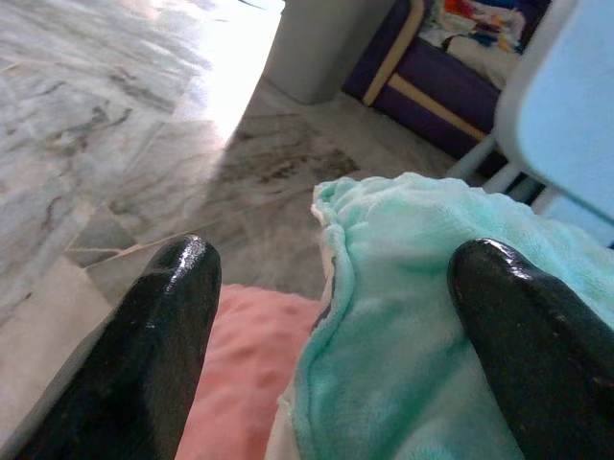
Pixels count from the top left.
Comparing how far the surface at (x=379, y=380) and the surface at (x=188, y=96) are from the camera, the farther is the surface at (x=188, y=96).
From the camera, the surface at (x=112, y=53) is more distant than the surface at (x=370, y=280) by 98.4 cm.
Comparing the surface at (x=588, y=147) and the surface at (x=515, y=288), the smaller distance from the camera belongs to the surface at (x=515, y=288).
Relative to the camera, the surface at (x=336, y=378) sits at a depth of 9.6 cm.
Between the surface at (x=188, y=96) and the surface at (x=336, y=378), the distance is 115.2 cm.
